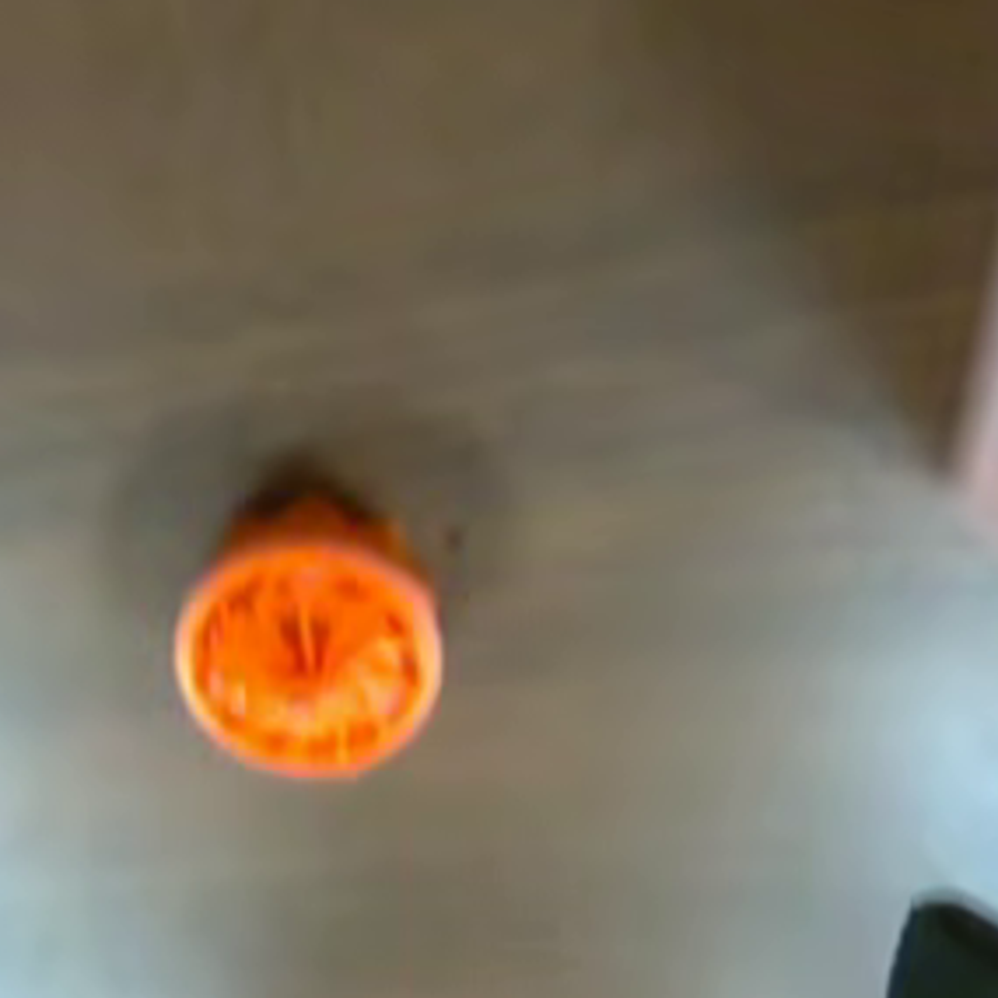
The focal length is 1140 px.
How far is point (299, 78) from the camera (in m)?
0.195
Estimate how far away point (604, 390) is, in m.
0.219
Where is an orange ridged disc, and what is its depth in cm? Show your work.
Location: (306, 625)
Opposite edges: (176, 656), (439, 656)
Apparent size = 439 - 176 = 263 px
True size: about 5.1 cm
Distance from the camera = focal length * true size / apparent size = 1140 * 5.1 / 263 = 22.1 cm
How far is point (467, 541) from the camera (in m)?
0.235
